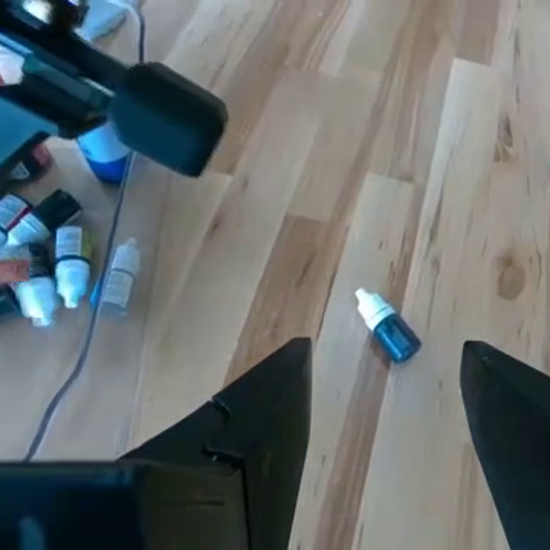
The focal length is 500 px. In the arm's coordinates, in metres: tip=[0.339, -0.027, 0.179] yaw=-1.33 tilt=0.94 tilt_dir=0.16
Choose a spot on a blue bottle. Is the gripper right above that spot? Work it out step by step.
Blue bottle: at (104, 150)
Where the gripper would land: (337, 504)
Offset right in the image ≈ -0.148 m
Offset up in the image ≈ 0.186 m
Image right, in the arm's axes = (cos(yaw), sin(yaw)) = (cos(-1.33), sin(-1.33)) = (0.238, -0.971)
Image up, in the arm's axes = (-sin(yaw), cos(yaw)) = (0.971, 0.238)
Move = offset right · image right + offset up · image up = -0.148 · (0.238, -0.971) + 0.186 · (0.971, 0.238) = (0.145, 0.188) m
Target = tip + move = (0.339, -0.027) + (0.145, 0.188) = (0.484, 0.161) m
Length of the move = √(0.145² + 0.188²) = 0.237 m
Lined up (within 0.02 m)? 0.237 ≥ 0.02, so no
